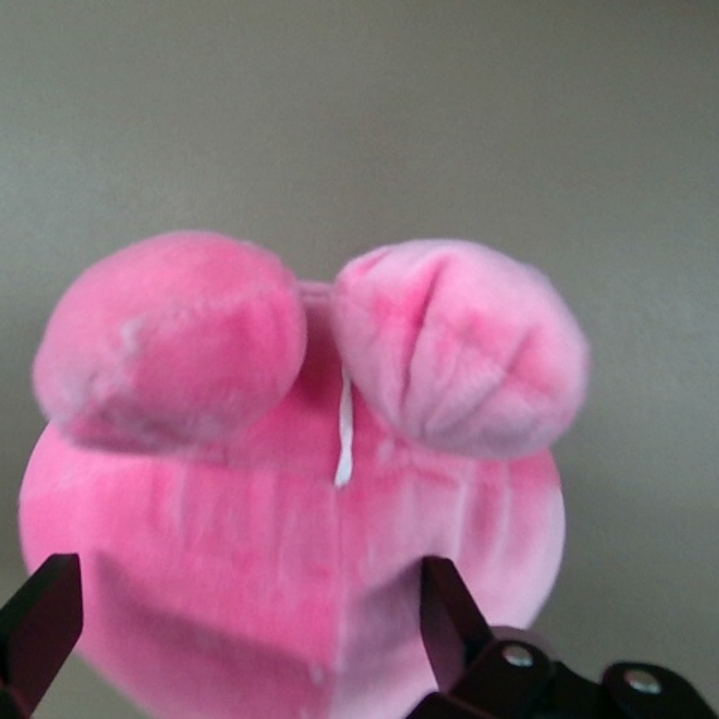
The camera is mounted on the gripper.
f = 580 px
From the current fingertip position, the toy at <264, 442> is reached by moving zero centimetres right, four centimetres up and two centimetres back.
